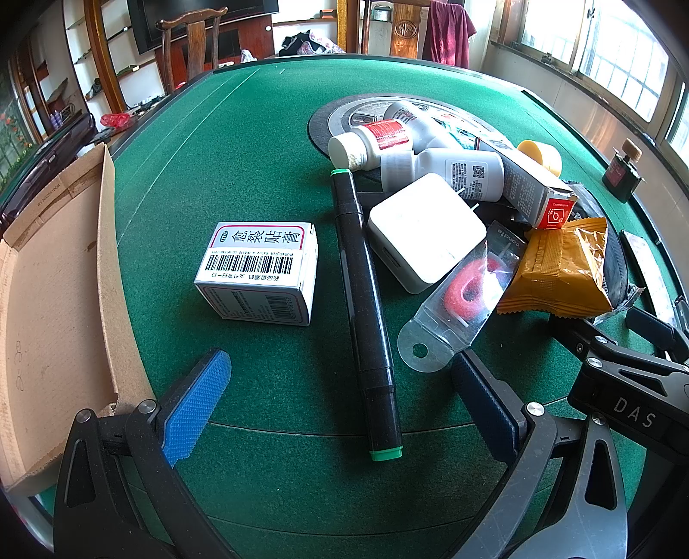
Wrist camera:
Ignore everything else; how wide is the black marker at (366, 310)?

It measures about 1.3 centimeters.

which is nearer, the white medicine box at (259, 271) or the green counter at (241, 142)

The white medicine box is closest.

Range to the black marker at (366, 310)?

Looks like 10.5 centimeters.

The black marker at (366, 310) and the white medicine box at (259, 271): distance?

Roughly 4.5 centimeters in a straight line.

